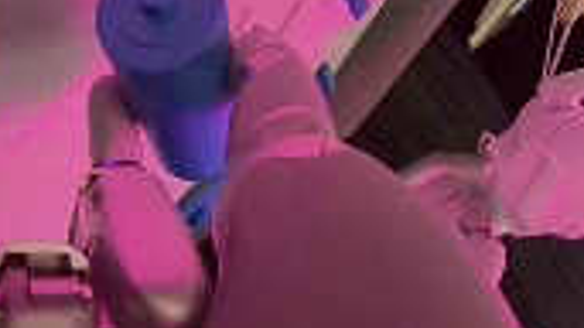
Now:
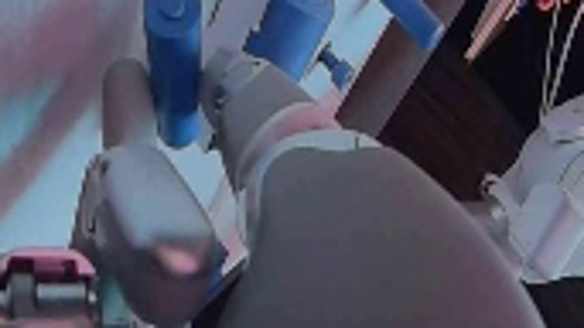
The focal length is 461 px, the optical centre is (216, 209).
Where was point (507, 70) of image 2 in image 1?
[507, 67]
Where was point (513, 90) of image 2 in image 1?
[512, 87]
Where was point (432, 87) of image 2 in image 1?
[434, 71]
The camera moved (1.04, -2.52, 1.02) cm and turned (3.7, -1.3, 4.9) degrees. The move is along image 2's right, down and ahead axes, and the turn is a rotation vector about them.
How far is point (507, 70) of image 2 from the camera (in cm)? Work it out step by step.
In image 1: (507, 67)
Lens distortion: too large to triangulate
Depth by eye ≈ 205.0 cm
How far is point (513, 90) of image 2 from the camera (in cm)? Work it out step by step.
In image 1: (512, 87)
Lens distortion: too large to triangulate
Depth by eye ≈ 204.9 cm
